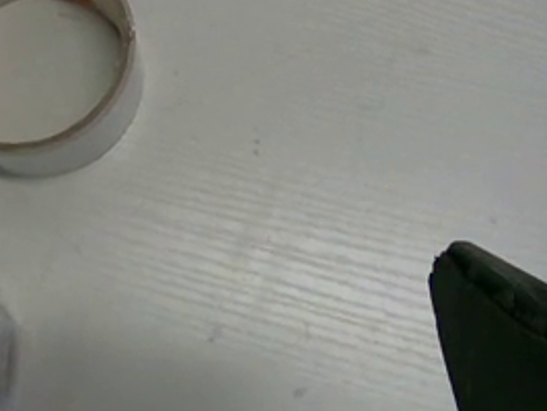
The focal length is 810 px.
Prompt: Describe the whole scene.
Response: A pale, grained tabletop fills most of the view and is largely empty. A white ring that looks like a roll of tape lies at the top left, and a small part of a blurry greyish thing shows at the lower left edge. A dark shape, probably a gripper finger, comes in from the lower right.

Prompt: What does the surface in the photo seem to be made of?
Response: It seems to be wood or a wood-effect board with a pale finish and visible grain lines.

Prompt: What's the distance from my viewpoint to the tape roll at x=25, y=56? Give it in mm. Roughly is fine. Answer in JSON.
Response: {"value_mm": 326}

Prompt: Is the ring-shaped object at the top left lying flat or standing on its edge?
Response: Lying flat

